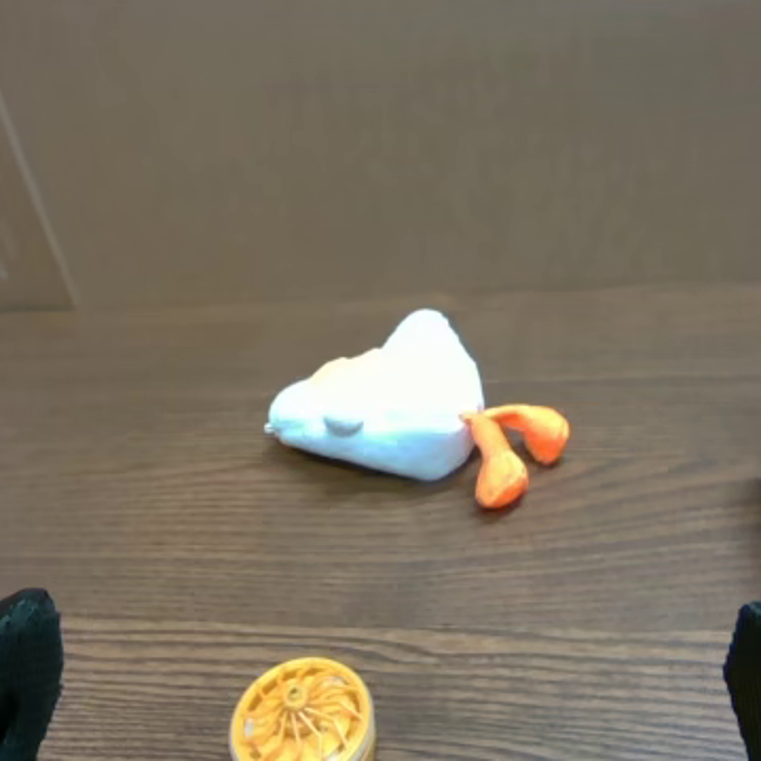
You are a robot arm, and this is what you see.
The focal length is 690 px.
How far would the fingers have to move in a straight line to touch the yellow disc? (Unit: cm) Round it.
18cm

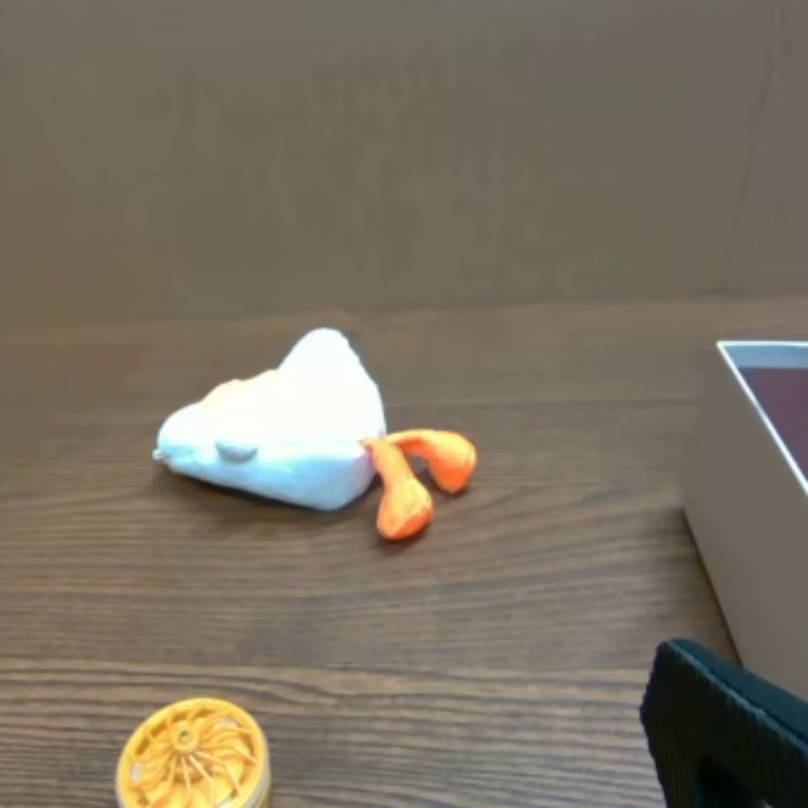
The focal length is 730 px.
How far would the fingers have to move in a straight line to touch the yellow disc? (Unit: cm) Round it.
18cm

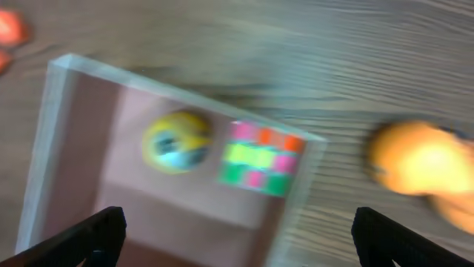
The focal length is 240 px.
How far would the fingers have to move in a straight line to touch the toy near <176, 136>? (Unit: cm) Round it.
14cm

